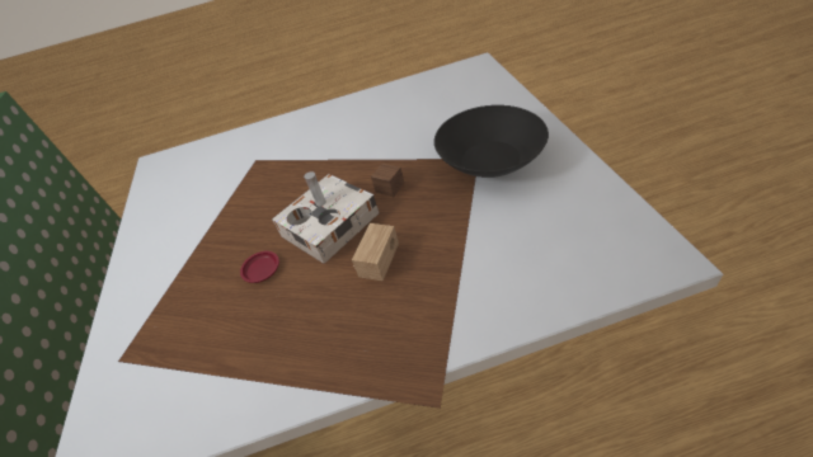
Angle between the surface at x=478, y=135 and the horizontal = 42 degrees
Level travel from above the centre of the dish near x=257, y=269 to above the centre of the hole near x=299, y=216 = 0.09 metres
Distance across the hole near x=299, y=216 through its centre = 0.04 metres
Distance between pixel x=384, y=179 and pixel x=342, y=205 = 0.08 metres
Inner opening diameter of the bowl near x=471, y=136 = 0.18 metres
